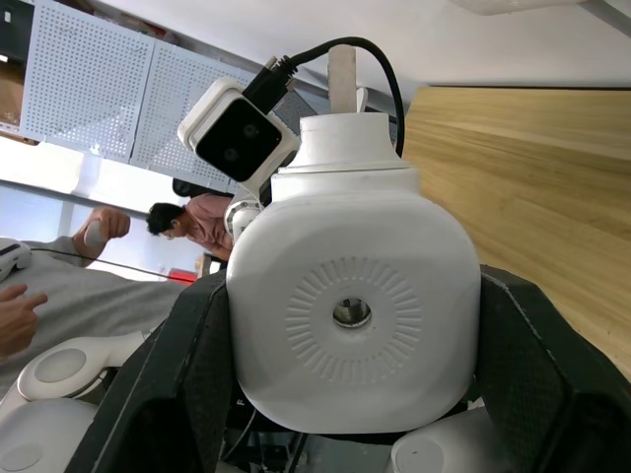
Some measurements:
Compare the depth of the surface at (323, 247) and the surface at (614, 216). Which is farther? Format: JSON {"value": "surface at (614, 216)"}
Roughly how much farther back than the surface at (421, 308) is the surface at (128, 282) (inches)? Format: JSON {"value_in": 32.3}
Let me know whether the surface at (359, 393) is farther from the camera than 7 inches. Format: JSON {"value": false}
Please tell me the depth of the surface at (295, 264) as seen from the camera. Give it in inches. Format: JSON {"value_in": 3.2}
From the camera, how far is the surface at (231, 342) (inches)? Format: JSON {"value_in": 3.5}
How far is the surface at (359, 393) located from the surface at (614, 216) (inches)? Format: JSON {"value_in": 12.5}
